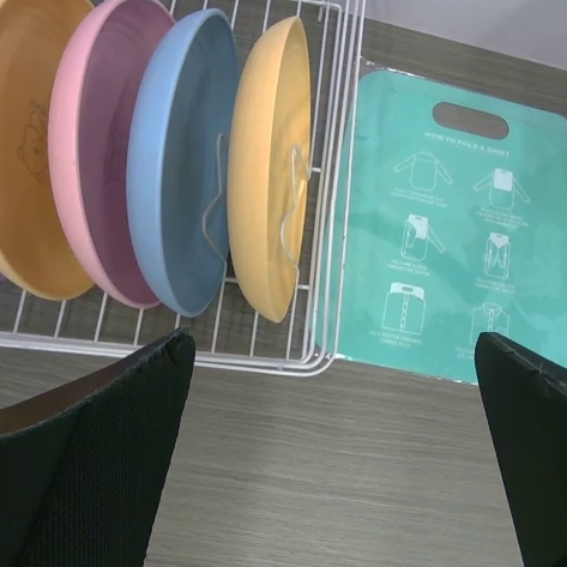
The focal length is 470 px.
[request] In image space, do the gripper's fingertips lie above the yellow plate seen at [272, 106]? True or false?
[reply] False.
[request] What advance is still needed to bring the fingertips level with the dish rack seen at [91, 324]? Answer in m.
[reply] 0.14 meters ahead.
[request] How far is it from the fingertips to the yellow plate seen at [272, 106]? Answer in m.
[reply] The gap is 0.13 meters.
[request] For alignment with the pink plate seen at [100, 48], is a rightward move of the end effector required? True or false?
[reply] False.
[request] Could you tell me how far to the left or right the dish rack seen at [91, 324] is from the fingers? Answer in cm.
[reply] Best guess: 21 centimeters to the left.
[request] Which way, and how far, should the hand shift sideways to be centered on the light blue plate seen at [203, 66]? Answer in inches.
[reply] 4 inches to the left or so.
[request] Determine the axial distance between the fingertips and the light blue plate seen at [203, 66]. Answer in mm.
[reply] 238 millimeters ahead.
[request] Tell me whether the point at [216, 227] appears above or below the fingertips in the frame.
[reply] The point at [216, 227] appears above the fingertips in the frame.
